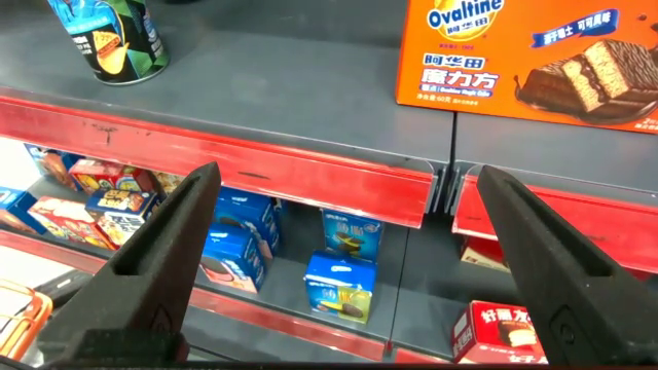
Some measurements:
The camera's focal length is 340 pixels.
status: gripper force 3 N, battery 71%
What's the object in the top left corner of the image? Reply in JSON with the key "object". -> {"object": "can"}
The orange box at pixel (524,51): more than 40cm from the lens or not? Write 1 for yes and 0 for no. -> 0
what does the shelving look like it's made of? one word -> Metal
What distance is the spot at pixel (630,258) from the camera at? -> 21cm.
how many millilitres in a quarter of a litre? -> 250 ml
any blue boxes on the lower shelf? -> Yes, several
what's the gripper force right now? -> 3 N
